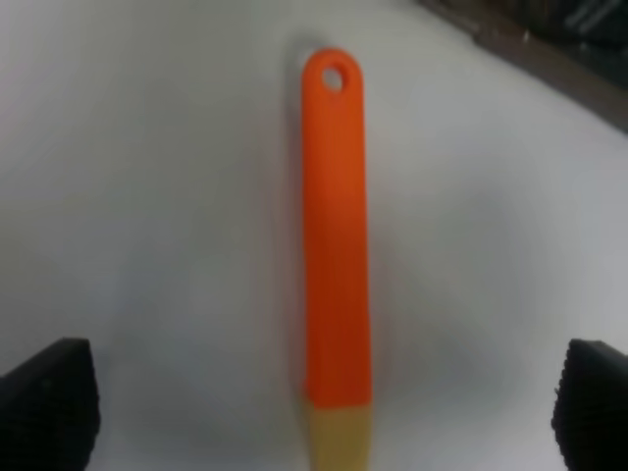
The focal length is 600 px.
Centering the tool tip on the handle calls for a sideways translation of 0.1 inches right.
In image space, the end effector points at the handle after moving up.
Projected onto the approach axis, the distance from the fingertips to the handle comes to 0.9 inches.
